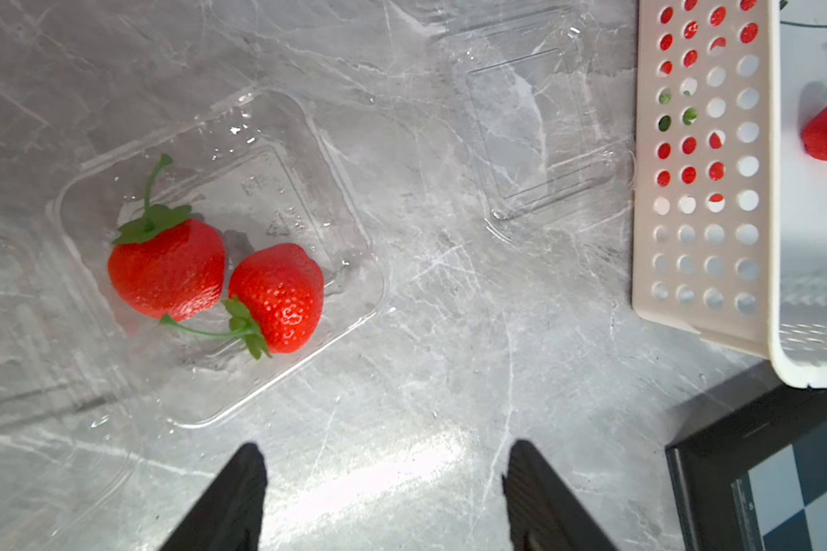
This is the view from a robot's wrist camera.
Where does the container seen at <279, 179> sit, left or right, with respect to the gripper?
left
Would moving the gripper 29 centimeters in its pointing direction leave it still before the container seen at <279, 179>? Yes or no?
no
